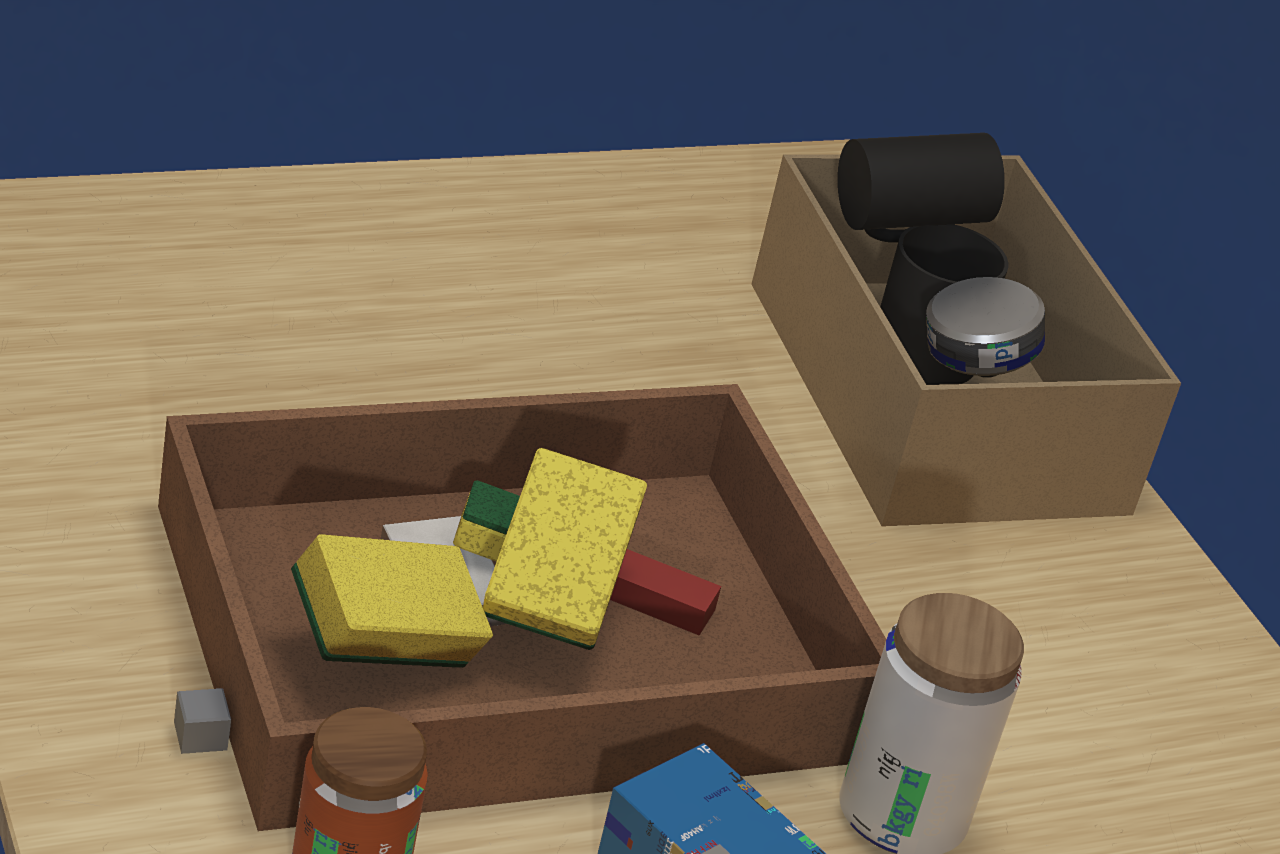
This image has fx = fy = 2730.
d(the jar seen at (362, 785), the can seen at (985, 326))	0.67 meters
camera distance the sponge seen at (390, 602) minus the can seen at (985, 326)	-0.30 meters
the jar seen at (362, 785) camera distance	1.49 meters
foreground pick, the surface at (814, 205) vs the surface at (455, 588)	The surface at (455, 588)
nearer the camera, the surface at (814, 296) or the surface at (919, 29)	The surface at (814, 296)
